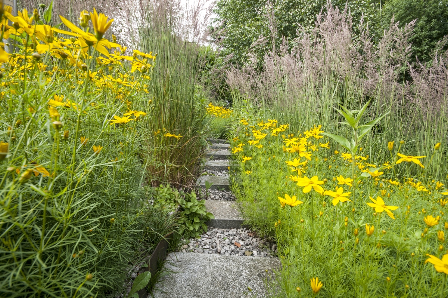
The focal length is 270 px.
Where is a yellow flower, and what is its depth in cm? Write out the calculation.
Pixel: (382, 206)
Edges: (369, 197), (394, 217)
Size in the image = sqrt((394 - 369)^2 + (217 - 197)^2) = 32 px
True size ≈ 4.5 cm
Distance from the camera = focal length * true size / size in the image = 270 * 4.5 / 32 = 38.0 cm
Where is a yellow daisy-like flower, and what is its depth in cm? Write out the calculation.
Pixel: (100, 24)
Edges: (94, 8), (102, 37)
Size in the image = sqrt((102 - 94)^2 + (37 - 8)^2) = 30 px
True size ≈ 3.1 cm
Distance from the camera = focal length * true size / size in the image = 270 * 3.1 / 30 = 27.9 cm
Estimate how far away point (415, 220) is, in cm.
51.9
